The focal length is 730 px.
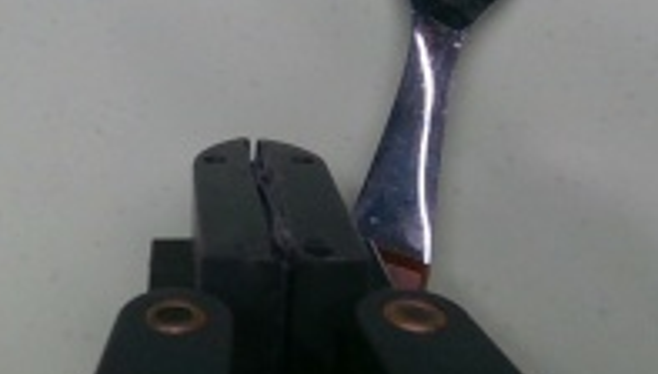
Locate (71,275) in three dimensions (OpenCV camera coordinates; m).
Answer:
(-0.041, 0.014, 0.112)

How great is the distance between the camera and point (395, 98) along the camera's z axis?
0.398 ft

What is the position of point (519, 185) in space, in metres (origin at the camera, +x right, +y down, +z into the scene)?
(0.028, 0.000, 0.117)

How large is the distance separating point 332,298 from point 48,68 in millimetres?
75

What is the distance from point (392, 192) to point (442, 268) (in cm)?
1.4

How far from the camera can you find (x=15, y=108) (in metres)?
0.120

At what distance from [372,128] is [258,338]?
0.169 ft

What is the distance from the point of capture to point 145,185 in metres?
0.117

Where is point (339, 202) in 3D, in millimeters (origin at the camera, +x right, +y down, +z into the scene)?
(1, 2, 87)

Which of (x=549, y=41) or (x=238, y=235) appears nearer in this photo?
(x=238, y=235)

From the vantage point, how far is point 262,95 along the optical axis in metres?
0.122

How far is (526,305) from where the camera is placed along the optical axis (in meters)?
0.112

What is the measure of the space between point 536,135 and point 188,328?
0.235 feet

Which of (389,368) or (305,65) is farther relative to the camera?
(305,65)

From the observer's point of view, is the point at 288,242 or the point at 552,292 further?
the point at 552,292

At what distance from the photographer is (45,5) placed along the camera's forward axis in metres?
0.127

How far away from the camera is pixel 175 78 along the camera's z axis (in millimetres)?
122

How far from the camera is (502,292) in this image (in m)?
0.112

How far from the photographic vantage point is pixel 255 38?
12.5 cm

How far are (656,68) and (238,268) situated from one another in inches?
3.19

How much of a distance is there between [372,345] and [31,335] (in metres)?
0.065
